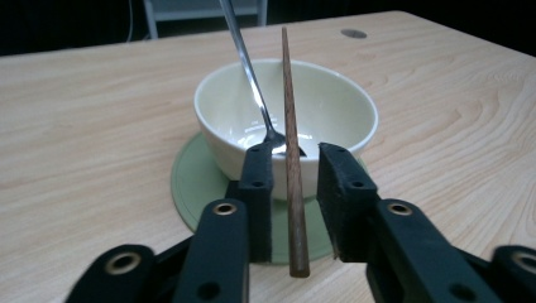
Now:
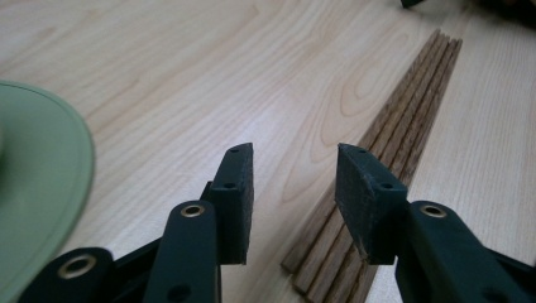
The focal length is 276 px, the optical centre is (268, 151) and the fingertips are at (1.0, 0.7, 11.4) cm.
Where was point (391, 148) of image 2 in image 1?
out of view
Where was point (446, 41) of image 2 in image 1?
out of view
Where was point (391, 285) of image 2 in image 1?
out of view
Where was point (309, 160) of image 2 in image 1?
[526, 233]
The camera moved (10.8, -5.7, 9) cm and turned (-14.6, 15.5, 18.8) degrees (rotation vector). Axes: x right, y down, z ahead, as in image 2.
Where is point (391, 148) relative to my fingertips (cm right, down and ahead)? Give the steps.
In image 1: out of view, so can't triangulate
Depth by eye ≈ 16.4 cm
Right of the camera = (x - centre x) * depth / focal length = (391 - 268) * 16.4 / 276 = 7.3 cm
Down from the camera = (y - centre y) * depth / focal length = (148 - 151) * 16.4 / 276 = -0.2 cm
From the fingertips = (right, down, depth) - fingertips = (7.3, -0.2, 16.4) - (1.0, 0.7, 11.4) = (6.3, -0.9, 5.0) cm
Between the fingers? no
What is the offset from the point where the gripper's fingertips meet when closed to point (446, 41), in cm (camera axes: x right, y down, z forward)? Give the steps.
In image 1: out of view, so can't triangulate
Depth by eye ≈ 24.1 cm
Right of the camera ≈ 15.8 cm
Down from the camera ≈ -9.8 cm
From the fingertips = (right, down, depth) - fingertips = (15.8, -9.8, 24.1) - (1.0, 0.7, 11.4) = (14.8, -10.5, 12.7) cm
Between the fingers? no
